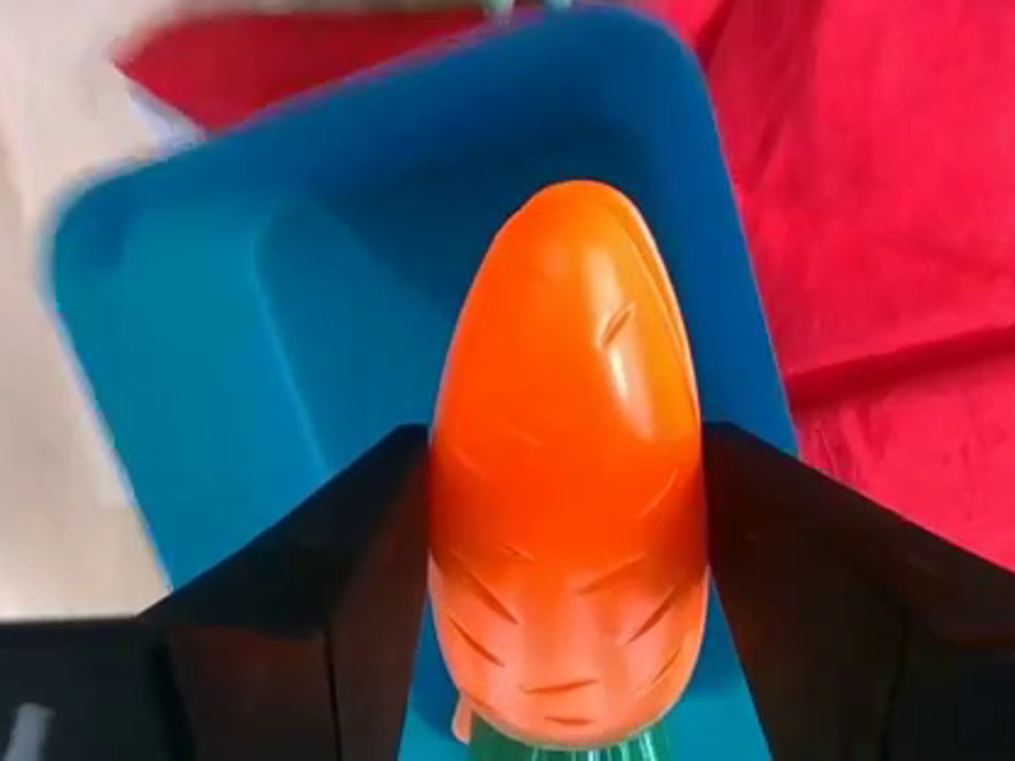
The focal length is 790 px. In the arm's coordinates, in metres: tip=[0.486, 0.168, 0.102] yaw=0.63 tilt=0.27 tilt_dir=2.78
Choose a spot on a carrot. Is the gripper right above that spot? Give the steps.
Carrot: at (569, 532)
Spot straight below the gripper: (576, 456)
Offset right in the image ≈ 0.000 m
Offset up in the image ≈ -0.001 m
Image right, in the arm's axes = (cos(yaw), sin(yaw)) = (cos(0.63), sin(0.63)) = (0.808, 0.589)
Image up, in the arm's axes = (-sin(yaw), cos(yaw)) = (-0.589, 0.808)
Move = offset right × image right + offset up × image up = 0.000 × (0.808, 0.589) + (-0.001) × (-0.589, 0.808) = (0.001, -0.001) m
Target = tip + move = (0.486, 0.168) + (0.001, -0.001) = (0.487, 0.167) m
Length of the move = √(0.001² + (-0.001)²) = 0.001 m
Lined up (within 0.02 m)? 0.001 < 0.02, so yes
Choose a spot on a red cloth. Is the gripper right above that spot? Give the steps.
Red cloth: at (991, 91)
Spot straight below the gripper: (576, 456)
Offset right in the image ≈ 0.091 m
Offset up in the image ≈ 0.064 m
Image right, in the arm's axes = (cos(yaw), sin(yaw)) = (cos(0.63), sin(0.63)) = (0.808, 0.589)
Image up, in the arm's axes = (-sin(yaw), cos(yaw)) = (-0.589, 0.808)
Move = offset right × image right + offset up × image up = 0.091 × (0.808, 0.589) + 0.064 × (-0.589, 0.808) = (0.036, 0.105) m
Target = tip + move = (0.486, 0.168) + (0.036, 0.105) = (0.522, 0.273) m
Length of the move = √(0.036² + 0.105²) = 0.111 m
Lined up (within 0.02 m)? 0.111 ≥ 0.02, so no
